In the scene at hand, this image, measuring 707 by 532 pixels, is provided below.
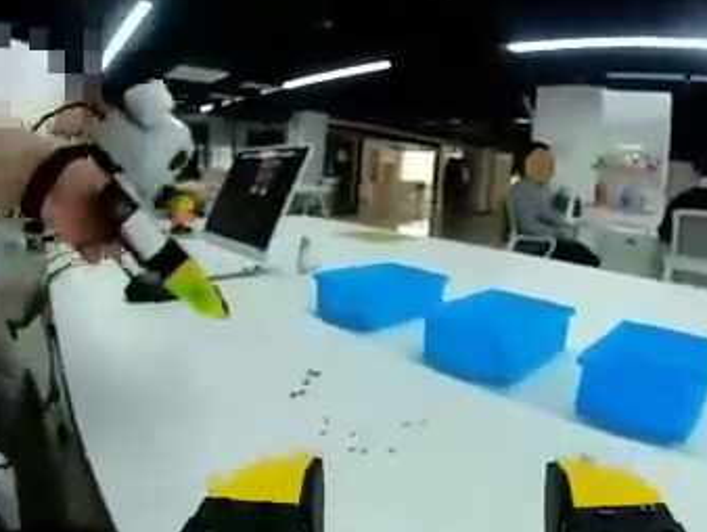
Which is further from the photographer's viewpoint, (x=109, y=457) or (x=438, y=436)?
(x=438, y=436)

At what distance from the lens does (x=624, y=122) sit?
3.418 metres

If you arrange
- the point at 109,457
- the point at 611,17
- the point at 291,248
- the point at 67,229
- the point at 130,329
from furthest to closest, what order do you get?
1. the point at 611,17
2. the point at 291,248
3. the point at 130,329
4. the point at 67,229
5. the point at 109,457

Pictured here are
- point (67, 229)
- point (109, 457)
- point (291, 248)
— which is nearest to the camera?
point (109, 457)

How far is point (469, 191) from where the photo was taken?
4.371 meters

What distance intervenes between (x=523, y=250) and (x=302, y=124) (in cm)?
303.0

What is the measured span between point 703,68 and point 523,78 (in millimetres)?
2016

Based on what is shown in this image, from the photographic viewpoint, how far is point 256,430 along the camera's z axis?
0.315 metres

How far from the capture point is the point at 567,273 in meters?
0.982

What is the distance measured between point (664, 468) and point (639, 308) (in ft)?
1.724

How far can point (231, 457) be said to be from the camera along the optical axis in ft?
0.907

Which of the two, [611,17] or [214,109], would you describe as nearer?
[611,17]

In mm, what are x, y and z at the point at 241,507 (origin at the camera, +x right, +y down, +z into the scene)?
(-25, 50, 81)

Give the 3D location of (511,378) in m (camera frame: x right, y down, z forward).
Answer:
(0.150, 0.110, 0.398)

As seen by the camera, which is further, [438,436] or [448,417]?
[448,417]

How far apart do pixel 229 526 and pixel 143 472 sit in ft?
0.739

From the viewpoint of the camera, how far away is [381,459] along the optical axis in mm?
287

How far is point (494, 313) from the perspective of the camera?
0.533 meters

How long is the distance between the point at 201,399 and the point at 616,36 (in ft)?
13.213

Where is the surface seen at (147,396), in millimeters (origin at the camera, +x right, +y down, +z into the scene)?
(-182, 111, 343)

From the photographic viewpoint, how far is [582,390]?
333 millimetres

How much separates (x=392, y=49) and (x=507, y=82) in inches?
52.21

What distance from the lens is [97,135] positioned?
0.997 ft
